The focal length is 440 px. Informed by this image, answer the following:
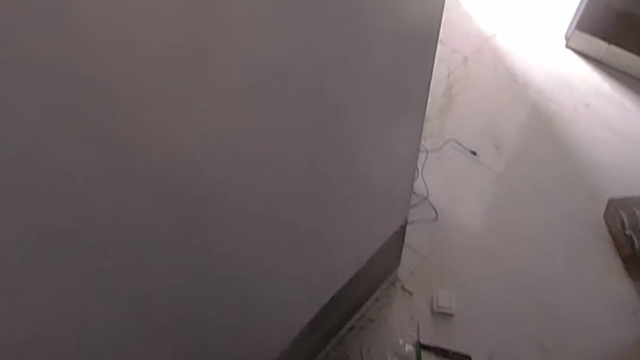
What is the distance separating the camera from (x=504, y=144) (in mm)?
1885

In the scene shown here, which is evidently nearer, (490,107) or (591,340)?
(591,340)

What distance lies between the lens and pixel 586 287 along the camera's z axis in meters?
1.490

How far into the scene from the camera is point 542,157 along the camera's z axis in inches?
69.83

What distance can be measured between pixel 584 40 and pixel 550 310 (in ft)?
4.160

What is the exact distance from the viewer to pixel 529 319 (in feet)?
4.877

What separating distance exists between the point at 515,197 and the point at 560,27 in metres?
1.009

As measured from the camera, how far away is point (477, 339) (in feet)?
4.748

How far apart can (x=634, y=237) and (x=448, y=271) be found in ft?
2.163

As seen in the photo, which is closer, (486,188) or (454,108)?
(486,188)

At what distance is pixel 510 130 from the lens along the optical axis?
1.887 meters

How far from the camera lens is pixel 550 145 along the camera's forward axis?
1786mm

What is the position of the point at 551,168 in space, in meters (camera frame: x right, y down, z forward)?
(0.917, -0.043, 1.710)

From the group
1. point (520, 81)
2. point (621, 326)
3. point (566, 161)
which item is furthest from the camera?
point (520, 81)

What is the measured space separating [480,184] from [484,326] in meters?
0.532

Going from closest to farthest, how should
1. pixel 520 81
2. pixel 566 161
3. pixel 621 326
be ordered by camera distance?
pixel 621 326, pixel 566 161, pixel 520 81

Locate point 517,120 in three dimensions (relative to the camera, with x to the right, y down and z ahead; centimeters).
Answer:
(85.9, -25.6, 189.1)

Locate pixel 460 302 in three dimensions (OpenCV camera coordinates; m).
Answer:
(0.499, 0.430, 1.507)

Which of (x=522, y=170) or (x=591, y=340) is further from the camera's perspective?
(x=522, y=170)

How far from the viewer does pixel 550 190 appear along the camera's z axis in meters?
1.669

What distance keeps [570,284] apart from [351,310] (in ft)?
2.572

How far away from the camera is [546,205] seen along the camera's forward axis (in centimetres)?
164.2

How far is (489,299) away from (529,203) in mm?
416
